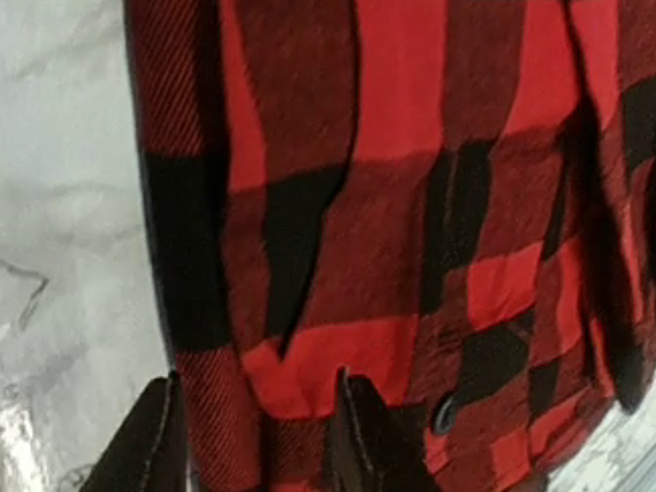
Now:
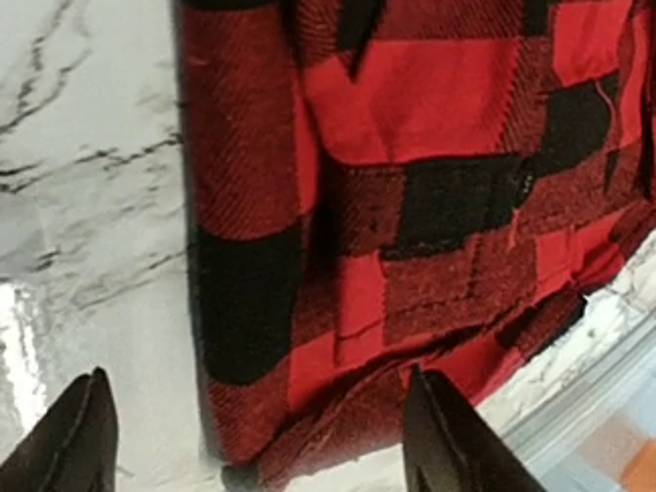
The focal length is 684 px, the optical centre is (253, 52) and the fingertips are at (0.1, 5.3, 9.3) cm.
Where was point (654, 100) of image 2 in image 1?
[592, 304]
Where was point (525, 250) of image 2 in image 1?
[471, 458]
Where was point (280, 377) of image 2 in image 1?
out of view
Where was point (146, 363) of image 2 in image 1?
out of view
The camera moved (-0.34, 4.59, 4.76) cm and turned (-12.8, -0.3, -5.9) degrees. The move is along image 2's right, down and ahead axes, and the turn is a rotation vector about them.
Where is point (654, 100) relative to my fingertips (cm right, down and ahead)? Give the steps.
Match in image 1: (592, 304)
Lens distortion: large, but it has little effect on this depth
Without the rotation = (592, 304) rotated by (12.8, 0.3, 5.9) degrees = (558, 173)
Disparity in x = 558 - 654 = -96 px
Pixels from centre = 558 - 253 = 305 px
Depth = (focal length * move right - pixels from centre * move ahead) / disparity = (684 * (-0.34) - 305 * 4.76) / (-96) = (-232.56 - 1451.8) / (-96) = -1684.36 / (-96) = 17.5 cm
Right of the camera ≈ 11.7 cm
Down from the camera ≈ 1.4 cm
Offset = (right, down, depth) - fingertips = (11.7, 1.4, 17.5) - (0.1, 5.3, 9.3) = (11.6, -3.9, 8.2) cm
Would closing now pinch that exact spot? no
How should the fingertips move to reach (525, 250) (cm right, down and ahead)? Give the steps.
Match in image 1: (471, 458)
Lens distortion: too large to triangulate
Estimated depth ≈ 15.9 cm
Right of the camera ≈ 6.9 cm
Down from the camera ≈ 5.0 cm
Offset = (right, down, depth) - fingertips = (6.9, 5.0, 15.9) - (0.1, 5.3, 9.3) = (6.8, -0.3, 6.6) cm
Would closing now pinch that exact spot? no
